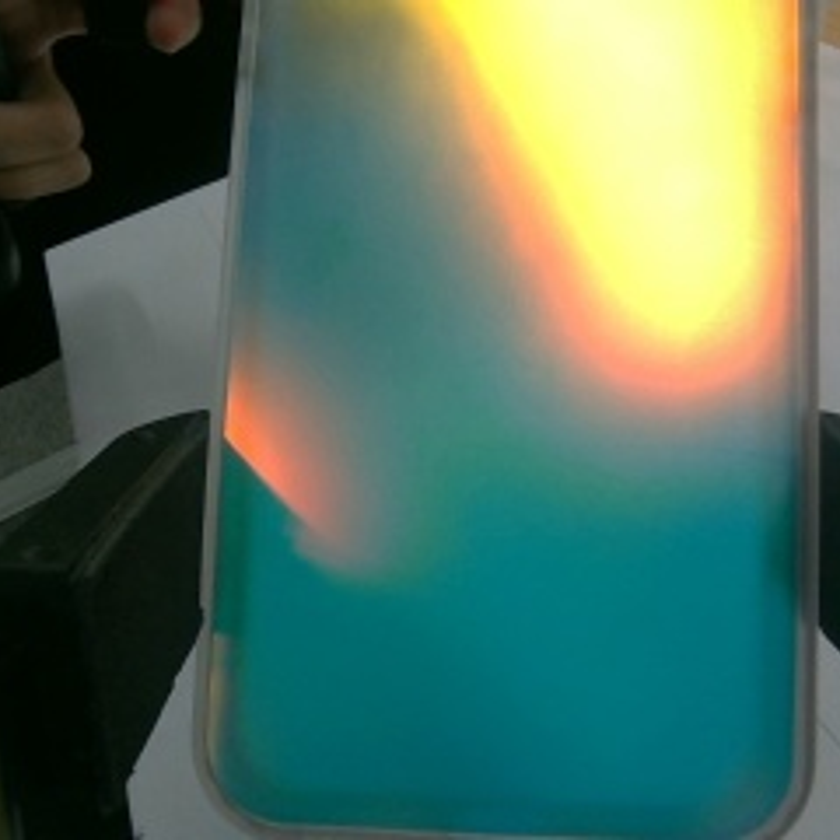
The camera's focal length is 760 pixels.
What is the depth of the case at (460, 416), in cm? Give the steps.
True span ≈ 6.3 cm
Endpoints: (225, 414), (813, 421)
Apparent span = √((813 − 225)² + (421 − 414)²) = 588 px
Distance = focal length × true span ÷ apparent span = 760 × 6.3 ÷ 588 = 8.1 cm
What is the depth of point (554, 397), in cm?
8.1
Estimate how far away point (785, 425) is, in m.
0.08
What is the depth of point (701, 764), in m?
0.08
